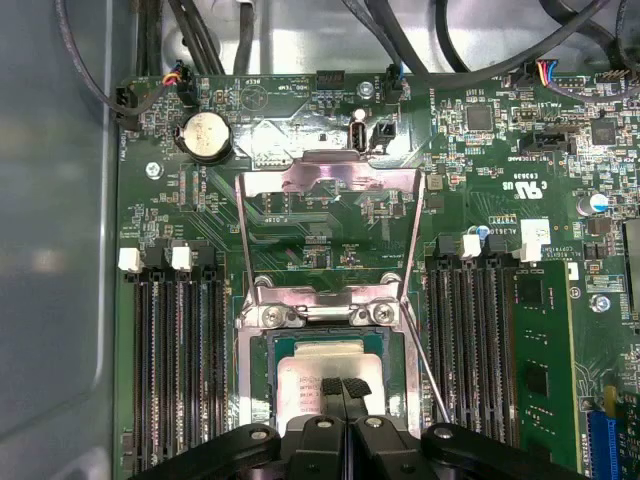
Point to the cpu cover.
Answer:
(330,183)

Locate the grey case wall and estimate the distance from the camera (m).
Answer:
(50, 260), 0.131 m

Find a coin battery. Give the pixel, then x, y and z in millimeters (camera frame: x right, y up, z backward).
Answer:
(206, 136), at (-48, 46, -170)

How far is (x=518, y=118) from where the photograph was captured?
18.1cm

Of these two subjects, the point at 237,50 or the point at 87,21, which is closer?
the point at 87,21

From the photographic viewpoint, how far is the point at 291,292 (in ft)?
0.552

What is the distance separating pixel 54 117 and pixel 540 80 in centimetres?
20.2

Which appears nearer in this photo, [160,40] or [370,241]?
[370,241]

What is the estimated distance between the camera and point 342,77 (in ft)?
0.582

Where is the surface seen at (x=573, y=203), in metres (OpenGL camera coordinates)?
(0.116, 0.019, -0.178)

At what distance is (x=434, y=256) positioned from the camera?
0.555 feet

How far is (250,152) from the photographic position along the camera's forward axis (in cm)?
17.6

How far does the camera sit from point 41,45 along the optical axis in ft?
0.419

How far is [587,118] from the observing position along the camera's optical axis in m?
0.182

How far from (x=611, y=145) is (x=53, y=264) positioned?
23.5 centimetres

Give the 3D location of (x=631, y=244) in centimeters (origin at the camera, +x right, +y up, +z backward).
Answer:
(13.9, 0.0, -17.3)

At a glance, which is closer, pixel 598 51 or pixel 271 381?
pixel 271 381

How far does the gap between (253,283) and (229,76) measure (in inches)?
3.71

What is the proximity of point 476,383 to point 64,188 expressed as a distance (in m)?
0.178

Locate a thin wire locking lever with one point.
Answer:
(431, 378)

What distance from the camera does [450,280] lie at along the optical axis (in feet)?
0.558
